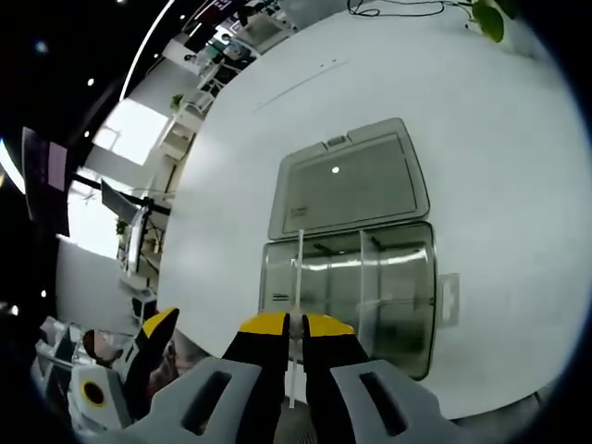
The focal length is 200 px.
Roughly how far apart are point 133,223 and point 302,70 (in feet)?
3.163

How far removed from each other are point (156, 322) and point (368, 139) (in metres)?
0.287

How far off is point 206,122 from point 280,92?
56.0 centimetres

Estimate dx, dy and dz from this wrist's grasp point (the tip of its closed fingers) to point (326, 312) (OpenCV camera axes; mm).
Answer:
(26, 28, 63)

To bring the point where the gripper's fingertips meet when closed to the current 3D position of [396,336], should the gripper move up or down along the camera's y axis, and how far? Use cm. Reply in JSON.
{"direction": "down", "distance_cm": 3.7}

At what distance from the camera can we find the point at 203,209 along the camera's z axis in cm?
44.1

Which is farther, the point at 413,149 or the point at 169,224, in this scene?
the point at 169,224

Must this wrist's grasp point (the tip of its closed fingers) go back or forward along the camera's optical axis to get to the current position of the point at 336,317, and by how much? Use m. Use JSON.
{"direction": "forward", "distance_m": 0.054}

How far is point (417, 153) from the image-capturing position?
172 millimetres

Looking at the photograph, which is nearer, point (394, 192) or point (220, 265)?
point (394, 192)

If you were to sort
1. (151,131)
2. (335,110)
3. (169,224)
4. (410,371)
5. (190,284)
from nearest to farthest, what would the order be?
(410,371) < (335,110) < (190,284) < (169,224) < (151,131)

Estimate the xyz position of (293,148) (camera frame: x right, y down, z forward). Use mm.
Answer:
(-5, -124, 295)

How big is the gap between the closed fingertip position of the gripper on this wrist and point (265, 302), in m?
0.074

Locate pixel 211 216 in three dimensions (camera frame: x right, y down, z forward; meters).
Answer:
(-0.187, -0.020, 0.401)

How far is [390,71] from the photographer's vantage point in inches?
8.51

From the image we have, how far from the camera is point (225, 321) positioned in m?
0.282

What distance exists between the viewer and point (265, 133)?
0.365m

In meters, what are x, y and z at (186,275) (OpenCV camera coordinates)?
(-0.272, 0.121, 0.416)

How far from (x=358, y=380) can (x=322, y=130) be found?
294 mm

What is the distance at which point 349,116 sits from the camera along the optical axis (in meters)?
0.244

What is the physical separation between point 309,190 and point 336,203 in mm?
40

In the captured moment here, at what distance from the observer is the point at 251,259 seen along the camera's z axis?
0.922ft

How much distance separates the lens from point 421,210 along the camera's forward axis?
0.126 meters

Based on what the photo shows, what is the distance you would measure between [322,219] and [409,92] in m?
0.220

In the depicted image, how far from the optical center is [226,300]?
29.3 cm

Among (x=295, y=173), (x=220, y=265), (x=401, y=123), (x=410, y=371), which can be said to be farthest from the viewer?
(x=220, y=265)
